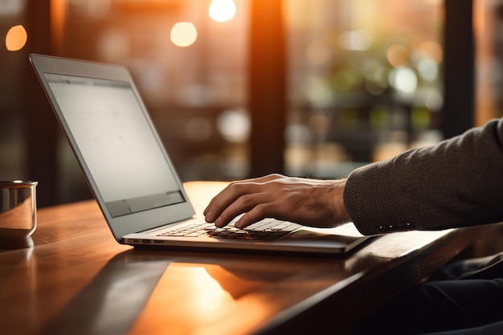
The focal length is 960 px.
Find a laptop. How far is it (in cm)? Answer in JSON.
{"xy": [150, 169], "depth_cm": 114.5}
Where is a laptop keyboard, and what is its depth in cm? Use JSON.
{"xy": [232, 231], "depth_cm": 102.0}
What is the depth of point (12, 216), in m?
0.99
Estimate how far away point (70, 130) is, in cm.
101.6
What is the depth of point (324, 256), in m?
0.93
